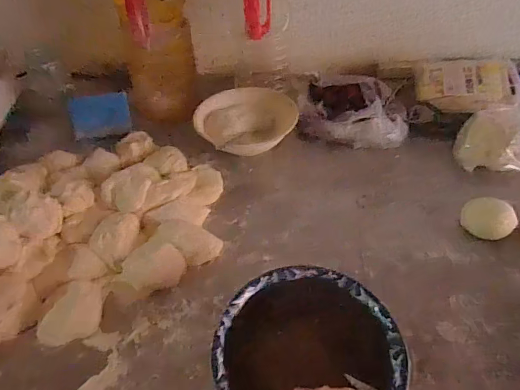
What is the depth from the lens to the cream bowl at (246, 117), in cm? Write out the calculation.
Opposite edges: (192, 121), (298, 121)
True size parallel to the image plane ~ 17.9 cm
Apparent size = 298 - 192 = 106 px
Focal length ~ 390 px
Depth = focal length * true size / apparent size = 390 * 17.9 / 106 = 65.9 cm
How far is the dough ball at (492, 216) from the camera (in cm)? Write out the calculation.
Opposite edges: (459, 219), (518, 219)
True size parallel to the image plane ~ 7.6 cm
Apparent size = 518 - 459 = 59 px
Depth = focal length * true size / apparent size = 390 * 7.6 / 59 = 50.2 cm
